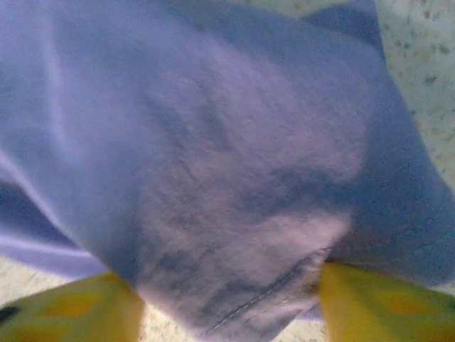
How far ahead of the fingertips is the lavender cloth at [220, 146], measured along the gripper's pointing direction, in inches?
0.9
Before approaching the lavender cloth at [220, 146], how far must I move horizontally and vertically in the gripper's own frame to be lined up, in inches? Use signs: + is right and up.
[-0.2, 1.5]
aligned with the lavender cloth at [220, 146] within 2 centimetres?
No.
